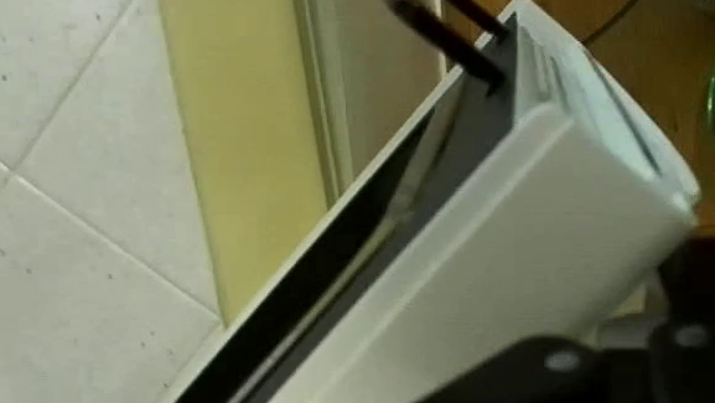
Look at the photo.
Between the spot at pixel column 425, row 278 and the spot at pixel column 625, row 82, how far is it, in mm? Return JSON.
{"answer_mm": 1183}
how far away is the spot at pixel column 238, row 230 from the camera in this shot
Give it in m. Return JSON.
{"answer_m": 0.420}
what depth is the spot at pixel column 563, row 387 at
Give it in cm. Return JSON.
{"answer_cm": 11.1}
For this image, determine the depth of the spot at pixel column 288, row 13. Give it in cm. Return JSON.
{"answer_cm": 39.0}
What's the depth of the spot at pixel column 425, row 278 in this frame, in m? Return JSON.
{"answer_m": 0.140}
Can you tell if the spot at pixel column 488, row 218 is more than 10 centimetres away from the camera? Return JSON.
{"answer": true}
